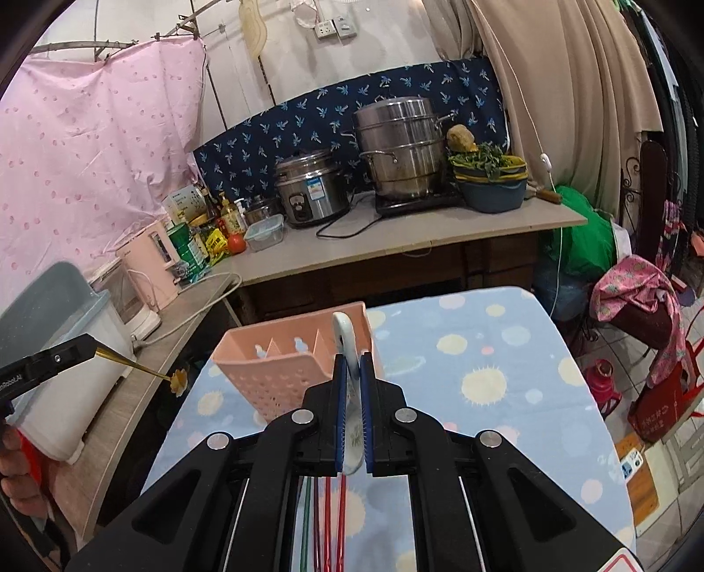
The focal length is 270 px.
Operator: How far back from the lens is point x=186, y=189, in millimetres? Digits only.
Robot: 1056
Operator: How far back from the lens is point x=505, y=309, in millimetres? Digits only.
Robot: 415
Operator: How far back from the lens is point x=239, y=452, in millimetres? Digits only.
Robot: 62
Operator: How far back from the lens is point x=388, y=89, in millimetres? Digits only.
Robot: 869
